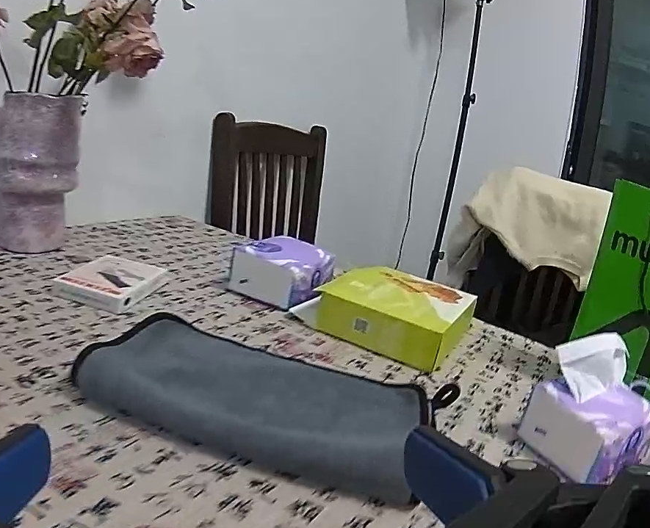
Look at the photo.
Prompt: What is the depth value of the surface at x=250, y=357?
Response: 54.4 centimeters

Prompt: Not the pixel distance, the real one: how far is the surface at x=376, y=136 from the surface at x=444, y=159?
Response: 29.8 centimeters

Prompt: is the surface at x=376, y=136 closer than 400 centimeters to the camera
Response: yes

